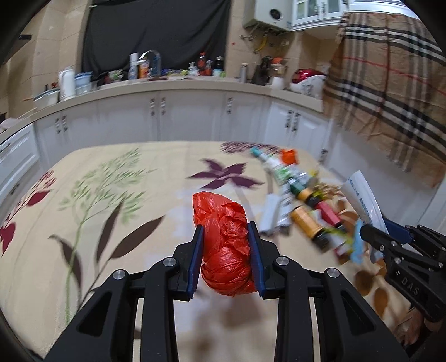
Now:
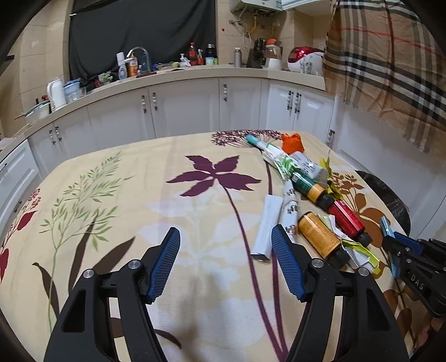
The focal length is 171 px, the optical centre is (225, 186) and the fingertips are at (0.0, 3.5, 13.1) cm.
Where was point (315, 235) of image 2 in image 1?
[303, 221]
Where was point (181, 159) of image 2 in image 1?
[197, 160]
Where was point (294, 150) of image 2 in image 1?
[290, 162]
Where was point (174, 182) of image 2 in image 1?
[194, 178]
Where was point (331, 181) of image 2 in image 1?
[318, 188]
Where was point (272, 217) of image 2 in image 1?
[272, 208]
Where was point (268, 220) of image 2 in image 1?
[269, 210]
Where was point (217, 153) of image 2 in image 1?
[227, 159]
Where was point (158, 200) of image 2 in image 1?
[181, 190]
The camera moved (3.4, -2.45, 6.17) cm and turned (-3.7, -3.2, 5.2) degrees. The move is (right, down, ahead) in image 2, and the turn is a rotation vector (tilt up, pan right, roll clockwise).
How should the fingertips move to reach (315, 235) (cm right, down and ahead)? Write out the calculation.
In image 1: (303, 221)
Lens distortion: too large to triangulate
Depth by eye ≈ 15.0 cm
Right of the camera ≈ 9.0 cm
Down from the camera ≈ 4.9 cm
From the fingertips = (right, down, depth) − fingertips = (9.0, 4.9, 15.0) − (0.0, 3.5, 13.1) = (9.0, 1.4, 1.9) cm
Between the fingers? no
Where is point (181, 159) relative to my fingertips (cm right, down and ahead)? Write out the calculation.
In image 1: (197, 160)
Lens distortion: small
Without the rotation = (197, 160) rotated by (3.7, 3.2, -5.2) degrees = (204, 151)
Shift in x = 204 − 181 = 23 px
Pixels from centre = 204 − 225 = -21 px
Depth = (focal length × move right − pixels from centre × move ahead) / shift = (171 × 3.4 − (-21) × 6.17) / 23 = (581.4 − (-129.57)) / 23 = 710.97 / 23 = 30.9 cm
Right of the camera ≈ -8.2 cm
Down from the camera ≈ -5.2 cm
From the fingertips = (right, down, depth) − fingertips = (-8.2, -5.2, 30.9) − (0.0, 3.5, 13.1) = (-8.2, -8.7, 17.8) cm
Between the fingers? no
